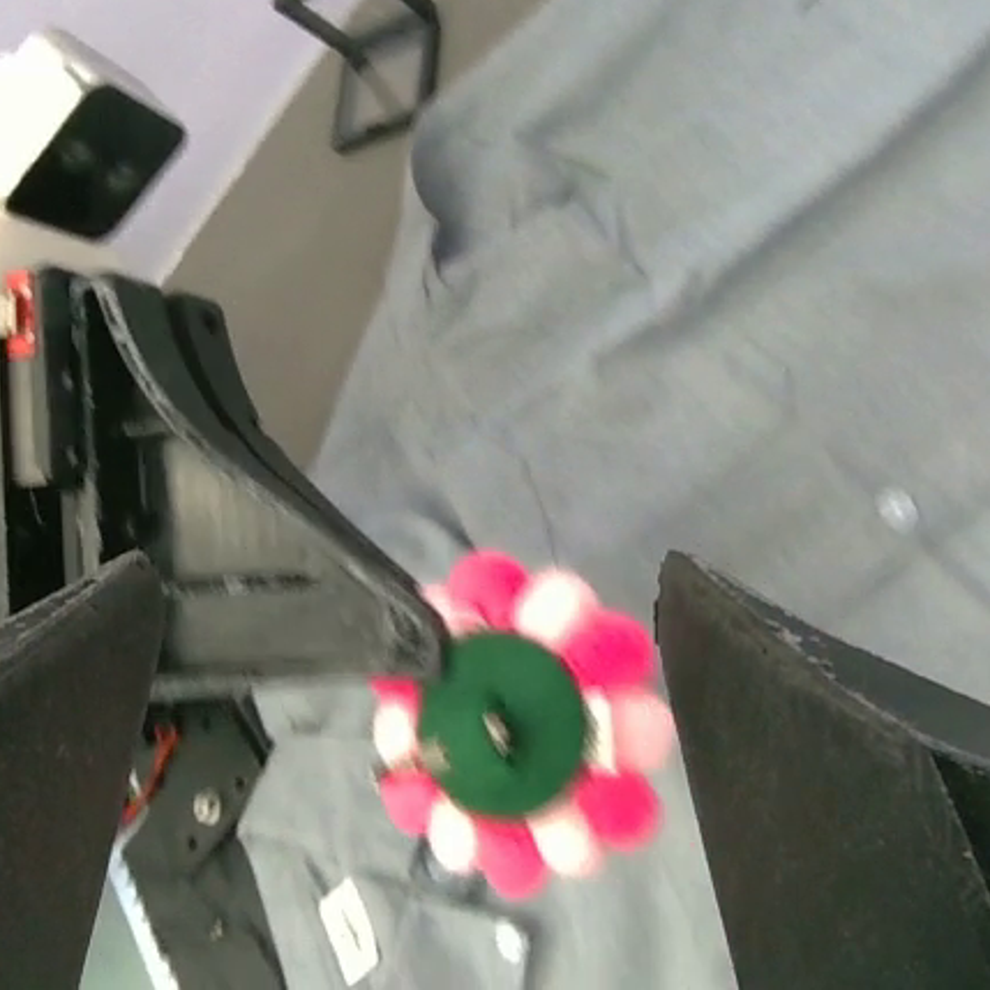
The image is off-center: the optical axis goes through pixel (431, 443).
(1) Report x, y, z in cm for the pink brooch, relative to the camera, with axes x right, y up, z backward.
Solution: (1.8, -6.6, -18.9)
